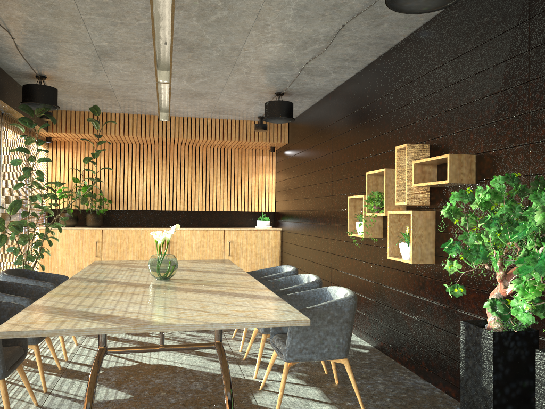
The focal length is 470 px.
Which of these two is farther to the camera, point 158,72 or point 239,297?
point 158,72

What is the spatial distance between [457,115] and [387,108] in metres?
1.40

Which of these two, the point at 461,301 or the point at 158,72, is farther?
the point at 158,72

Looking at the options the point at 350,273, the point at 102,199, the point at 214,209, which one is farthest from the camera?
the point at 214,209

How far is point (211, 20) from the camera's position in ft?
15.3

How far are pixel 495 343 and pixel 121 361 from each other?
377cm

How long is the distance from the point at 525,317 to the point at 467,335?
0.97 metres

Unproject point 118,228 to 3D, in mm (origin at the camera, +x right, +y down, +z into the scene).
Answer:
(-3112, 478, 9533)

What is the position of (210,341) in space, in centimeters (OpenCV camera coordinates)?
(-77, 170, 587)

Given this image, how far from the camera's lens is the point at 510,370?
288cm

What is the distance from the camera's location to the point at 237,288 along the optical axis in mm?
4134

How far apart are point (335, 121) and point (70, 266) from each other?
19.6 ft

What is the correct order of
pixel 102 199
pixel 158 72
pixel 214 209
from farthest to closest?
pixel 214 209, pixel 102 199, pixel 158 72

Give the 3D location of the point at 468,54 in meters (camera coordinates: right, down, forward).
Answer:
(1.65, -1.27, 3.99)

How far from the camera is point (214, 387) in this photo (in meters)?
4.31

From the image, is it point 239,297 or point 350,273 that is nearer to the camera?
point 239,297

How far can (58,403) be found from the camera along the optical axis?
154 inches

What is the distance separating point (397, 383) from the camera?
4473 mm

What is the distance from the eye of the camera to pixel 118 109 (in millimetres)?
8799

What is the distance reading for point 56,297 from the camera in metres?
3.62

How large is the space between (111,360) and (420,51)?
4548mm

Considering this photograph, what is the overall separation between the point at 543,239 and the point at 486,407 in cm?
111

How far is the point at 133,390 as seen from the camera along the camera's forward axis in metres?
4.21
